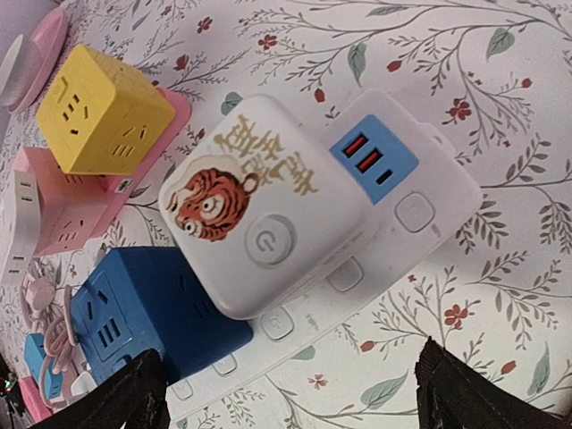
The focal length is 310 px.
**Question:** For a loop over y counting down from height-1 in top-left-origin pixel coordinates, which is reached first, the blue cube at (x=153, y=313) or the white power strip?
**Answer:** the blue cube

**Question:** Suppose a leash fixed at the camera lets a toy go as far as the white power strip at most. Could the toy get to the tiger-printed white cube at (x=260, y=215)?
**Answer:** yes

**Question:** In the picture, if the white power strip slid a little to the left, would the sideways gap between the white power strip and the tiger-printed white cube at (x=260, y=215) widen?
**Answer:** no

**Question:** If I exchange the positions of the white power strip and the tiger-printed white cube at (x=260, y=215), which way does the white power strip travel in this photo, right or left?
**Answer:** left

**Question:** Sweeping your gaze down the frame from its upper edge, which would you notice first, the white power strip or the blue cube at (x=153, y=313)?
**Answer:** the white power strip

